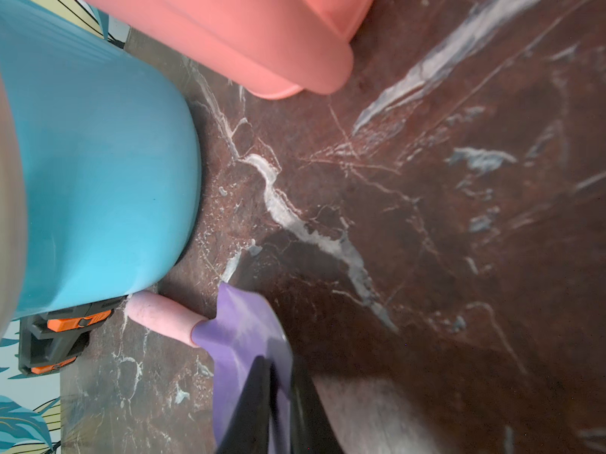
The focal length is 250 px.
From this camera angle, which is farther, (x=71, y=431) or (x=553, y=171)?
(x=71, y=431)

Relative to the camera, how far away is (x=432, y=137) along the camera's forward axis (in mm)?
91

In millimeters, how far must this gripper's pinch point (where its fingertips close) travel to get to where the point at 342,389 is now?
32

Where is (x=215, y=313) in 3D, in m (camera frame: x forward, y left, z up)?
(0.166, 0.059, -0.054)

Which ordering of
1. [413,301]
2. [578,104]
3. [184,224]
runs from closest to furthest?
[578,104], [413,301], [184,224]

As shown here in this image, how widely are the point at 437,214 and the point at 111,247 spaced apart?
15.7 centimetres

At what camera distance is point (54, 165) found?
10.0 cm

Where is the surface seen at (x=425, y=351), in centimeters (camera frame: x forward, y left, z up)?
(9.1, -4.0, -3.9)

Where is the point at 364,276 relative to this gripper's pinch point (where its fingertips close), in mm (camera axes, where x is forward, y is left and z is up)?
(9, -33, 31)

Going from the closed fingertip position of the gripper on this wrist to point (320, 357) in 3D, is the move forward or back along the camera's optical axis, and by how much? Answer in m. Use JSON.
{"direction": "forward", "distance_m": 0.020}

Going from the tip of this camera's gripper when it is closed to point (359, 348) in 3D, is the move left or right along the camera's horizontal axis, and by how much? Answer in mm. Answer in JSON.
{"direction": "right", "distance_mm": 31}

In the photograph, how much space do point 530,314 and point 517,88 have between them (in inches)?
2.31

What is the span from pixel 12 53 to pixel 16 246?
0.076 meters

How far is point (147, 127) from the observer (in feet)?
0.453

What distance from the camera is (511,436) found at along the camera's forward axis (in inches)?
3.06

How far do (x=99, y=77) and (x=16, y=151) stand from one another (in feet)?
0.204

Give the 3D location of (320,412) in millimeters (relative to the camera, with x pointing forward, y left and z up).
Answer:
(69, -4, -46)

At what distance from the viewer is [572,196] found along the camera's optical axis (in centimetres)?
7.2

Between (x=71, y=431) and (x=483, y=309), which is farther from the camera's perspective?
(x=71, y=431)

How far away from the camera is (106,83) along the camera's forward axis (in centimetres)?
12.5

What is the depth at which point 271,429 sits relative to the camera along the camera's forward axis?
0.270 ft

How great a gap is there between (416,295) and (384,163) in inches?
1.81

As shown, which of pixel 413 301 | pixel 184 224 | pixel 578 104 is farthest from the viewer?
pixel 184 224

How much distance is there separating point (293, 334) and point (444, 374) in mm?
63

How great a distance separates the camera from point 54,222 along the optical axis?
10.3 cm

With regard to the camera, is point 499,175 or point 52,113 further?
point 52,113

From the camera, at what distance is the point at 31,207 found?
95 mm
